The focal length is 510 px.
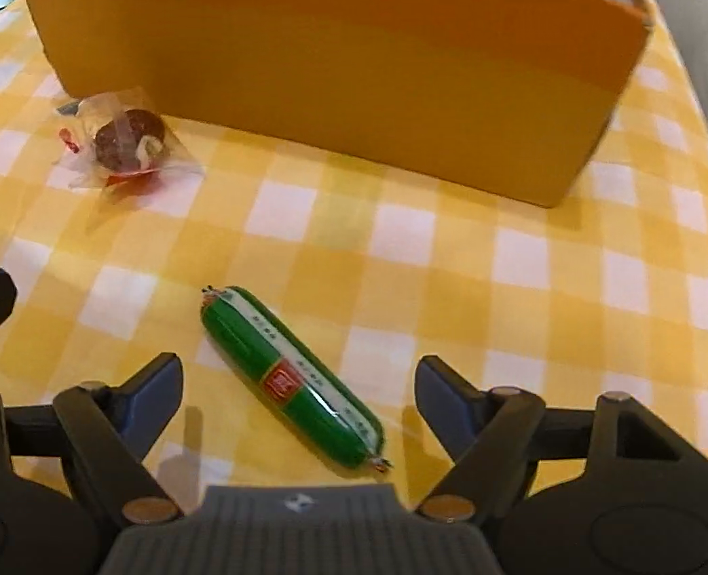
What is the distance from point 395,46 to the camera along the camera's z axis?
7.37 inches

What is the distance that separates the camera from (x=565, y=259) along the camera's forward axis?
0.750 ft

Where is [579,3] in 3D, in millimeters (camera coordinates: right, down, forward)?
(84, -98, 148)

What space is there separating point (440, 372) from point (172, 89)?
0.202 m

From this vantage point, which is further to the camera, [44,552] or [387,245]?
[387,245]

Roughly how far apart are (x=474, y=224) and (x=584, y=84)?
8.4 centimetres

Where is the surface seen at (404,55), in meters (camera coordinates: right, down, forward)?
(0.022, -0.093, 0.190)

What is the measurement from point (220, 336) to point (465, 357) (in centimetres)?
9.7

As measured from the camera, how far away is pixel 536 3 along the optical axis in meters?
0.154

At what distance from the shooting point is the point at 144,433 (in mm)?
105

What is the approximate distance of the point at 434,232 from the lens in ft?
0.757

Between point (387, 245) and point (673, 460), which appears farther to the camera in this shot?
point (387, 245)

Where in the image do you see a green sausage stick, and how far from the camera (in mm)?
[295,377], 173 mm

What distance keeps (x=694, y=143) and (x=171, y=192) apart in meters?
0.334

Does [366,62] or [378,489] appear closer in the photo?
[378,489]

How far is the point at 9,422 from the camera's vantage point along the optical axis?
76mm

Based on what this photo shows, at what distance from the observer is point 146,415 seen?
107mm

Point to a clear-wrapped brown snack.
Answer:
(125, 143)

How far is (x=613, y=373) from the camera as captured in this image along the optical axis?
20.2cm
